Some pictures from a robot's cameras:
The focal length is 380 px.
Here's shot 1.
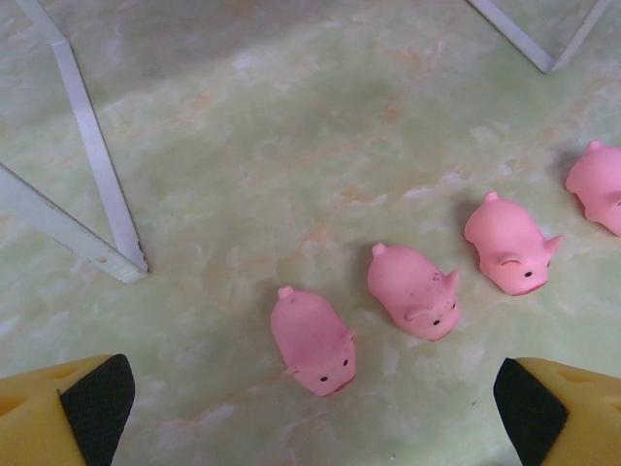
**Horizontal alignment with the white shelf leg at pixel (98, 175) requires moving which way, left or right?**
left

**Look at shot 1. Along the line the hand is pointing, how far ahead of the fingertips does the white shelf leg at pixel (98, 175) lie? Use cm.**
14.4 cm

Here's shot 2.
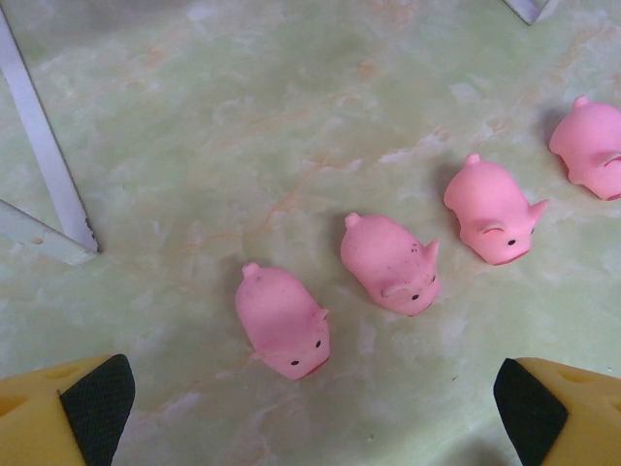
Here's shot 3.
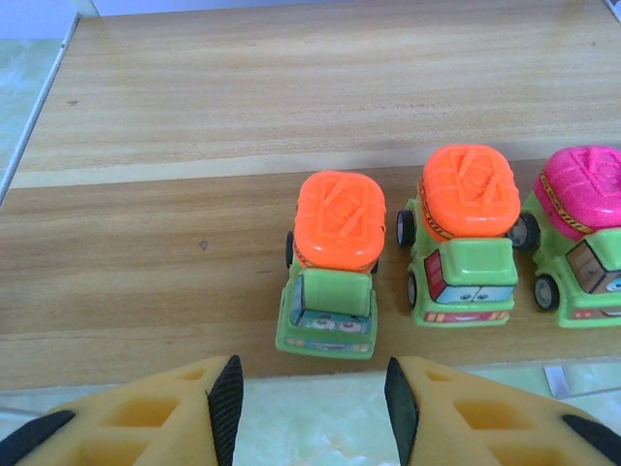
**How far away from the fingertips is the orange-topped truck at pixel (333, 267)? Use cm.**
2.2 cm

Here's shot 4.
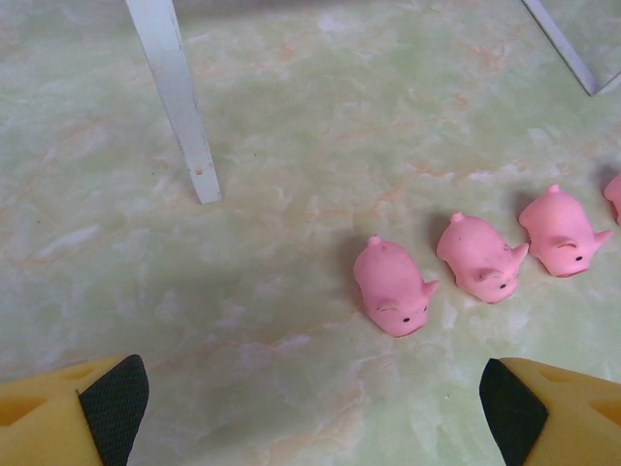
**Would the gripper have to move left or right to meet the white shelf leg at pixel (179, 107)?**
left

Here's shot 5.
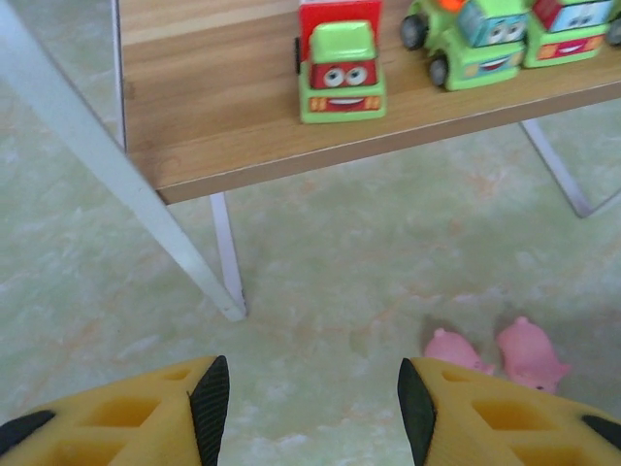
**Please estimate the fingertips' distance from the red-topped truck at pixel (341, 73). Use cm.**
8.6 cm

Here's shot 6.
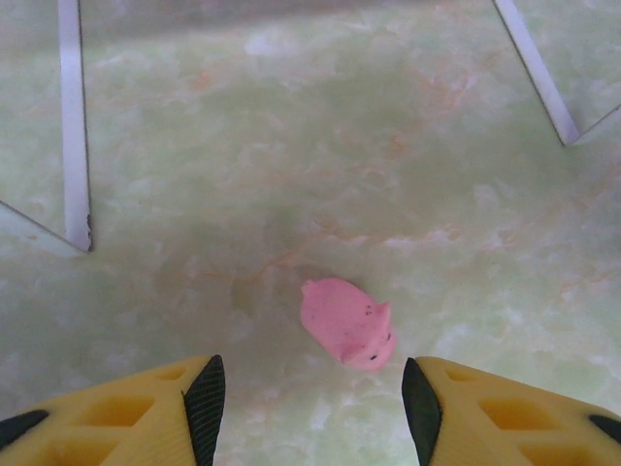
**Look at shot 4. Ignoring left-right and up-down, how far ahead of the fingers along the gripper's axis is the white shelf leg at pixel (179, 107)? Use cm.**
7.2 cm

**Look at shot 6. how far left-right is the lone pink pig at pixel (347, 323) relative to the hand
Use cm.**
1.4 cm to the right

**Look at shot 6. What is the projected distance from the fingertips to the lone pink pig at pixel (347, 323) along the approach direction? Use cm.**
5.4 cm

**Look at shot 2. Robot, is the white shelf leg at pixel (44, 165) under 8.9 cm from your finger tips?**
no

